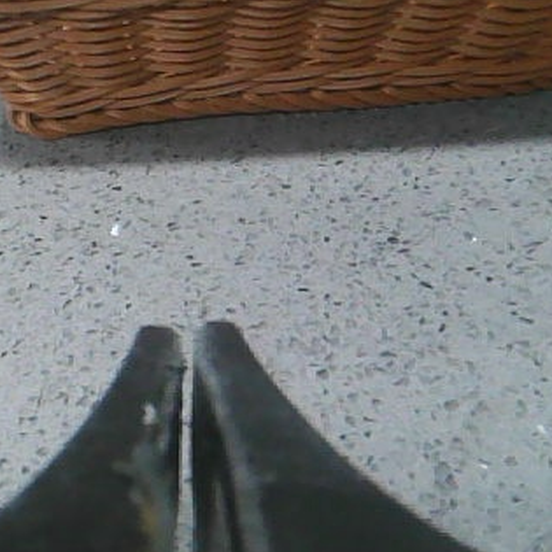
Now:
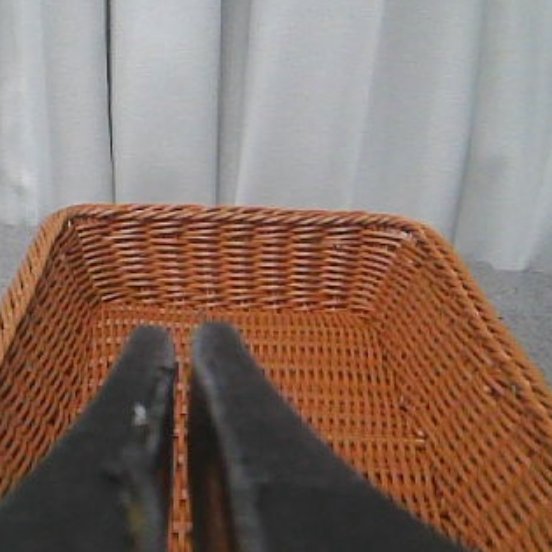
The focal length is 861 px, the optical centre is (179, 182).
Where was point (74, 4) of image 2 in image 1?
out of view
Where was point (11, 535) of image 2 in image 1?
on the gripper
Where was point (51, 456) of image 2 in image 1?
on the gripper
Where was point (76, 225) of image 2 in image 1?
out of view
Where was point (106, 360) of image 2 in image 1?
out of view
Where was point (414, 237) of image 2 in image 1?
out of view
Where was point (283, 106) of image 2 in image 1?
out of view
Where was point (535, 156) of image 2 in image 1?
out of view
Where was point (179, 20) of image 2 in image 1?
out of view
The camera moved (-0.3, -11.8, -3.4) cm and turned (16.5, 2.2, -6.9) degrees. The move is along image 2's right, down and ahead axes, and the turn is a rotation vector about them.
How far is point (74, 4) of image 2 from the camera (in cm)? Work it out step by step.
Match in image 1: out of view, so can't triangulate
Depth by eye ≈ 62.5 cm
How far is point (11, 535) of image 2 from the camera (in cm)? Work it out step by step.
Match in image 1: it moves with the camera, so can't triangulate
Depth by eye ≈ 6.2 cm
